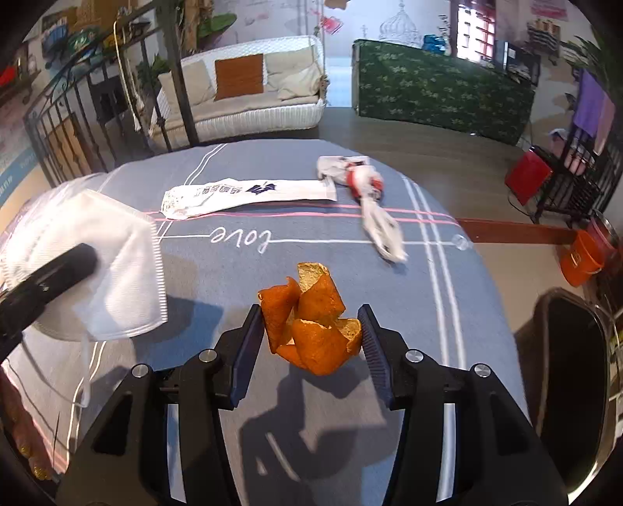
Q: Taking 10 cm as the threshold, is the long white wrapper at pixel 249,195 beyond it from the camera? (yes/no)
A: yes
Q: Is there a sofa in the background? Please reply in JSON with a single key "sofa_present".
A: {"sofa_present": true}
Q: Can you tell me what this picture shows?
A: A black two-fingered gripper reaches toward a piece of orange peel on a cloth-covered table, with a white face mask and a long white wrapper nearby and a living space behind.
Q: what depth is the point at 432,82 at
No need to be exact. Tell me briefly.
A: Roughly 149 cm from the viewpoint.
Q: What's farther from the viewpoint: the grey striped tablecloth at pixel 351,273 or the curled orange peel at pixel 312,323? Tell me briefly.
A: The grey striped tablecloth, I'd say.
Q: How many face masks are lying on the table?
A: Just one
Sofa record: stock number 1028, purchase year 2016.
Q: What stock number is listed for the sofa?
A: The sofa's stock number is 1028.
